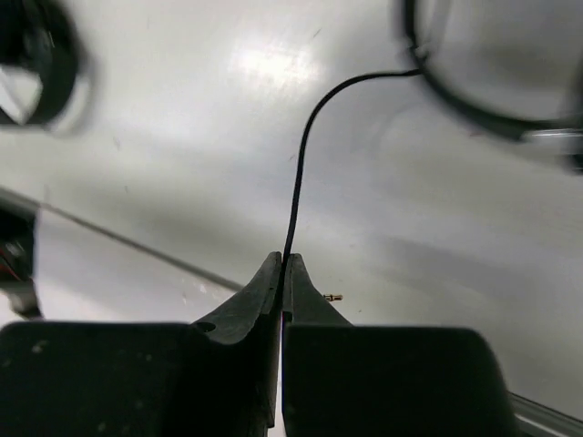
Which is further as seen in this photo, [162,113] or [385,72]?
[162,113]

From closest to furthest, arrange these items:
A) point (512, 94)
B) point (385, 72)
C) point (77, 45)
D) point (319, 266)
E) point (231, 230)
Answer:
1. point (512, 94)
2. point (385, 72)
3. point (319, 266)
4. point (231, 230)
5. point (77, 45)

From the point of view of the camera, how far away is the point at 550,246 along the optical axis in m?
0.201

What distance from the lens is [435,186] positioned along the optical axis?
21.7cm

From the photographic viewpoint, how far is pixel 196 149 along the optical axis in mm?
277

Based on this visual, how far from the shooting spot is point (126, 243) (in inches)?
12.81

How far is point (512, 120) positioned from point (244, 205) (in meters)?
0.182

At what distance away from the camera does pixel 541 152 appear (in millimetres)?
193

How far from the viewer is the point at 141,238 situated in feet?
1.045

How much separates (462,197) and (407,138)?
0.048m

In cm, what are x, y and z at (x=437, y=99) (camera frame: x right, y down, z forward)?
(8.0, -6.8, 20.7)

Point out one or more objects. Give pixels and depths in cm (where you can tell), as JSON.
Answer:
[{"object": "cable", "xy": [301, 164]}, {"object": "headband", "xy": [474, 109], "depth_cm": 20.1}]

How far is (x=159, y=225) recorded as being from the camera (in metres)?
0.307

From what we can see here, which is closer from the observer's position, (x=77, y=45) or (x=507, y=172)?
(x=507, y=172)

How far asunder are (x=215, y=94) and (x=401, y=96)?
13.3 centimetres

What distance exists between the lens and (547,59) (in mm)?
184

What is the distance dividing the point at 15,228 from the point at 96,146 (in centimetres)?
14.7

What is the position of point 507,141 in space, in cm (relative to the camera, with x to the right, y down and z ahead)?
(11.6, -4.2, 19.8)
